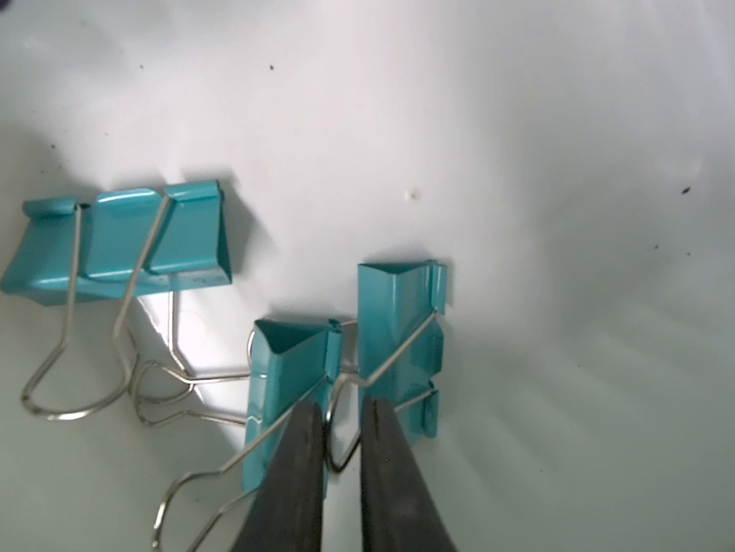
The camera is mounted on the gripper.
Estimate depth: pixel (431,306).
About 13.3cm.
Taking pixel (377,466) as the reference, how far behind it is pixel (619,159) in depth?
About 6.7cm.
Could you estimate how far pixel (162,250) is from the camera?
About 10.8cm.
Could you estimate how far pixel (165,394) is from the camera?
About 12.0cm.
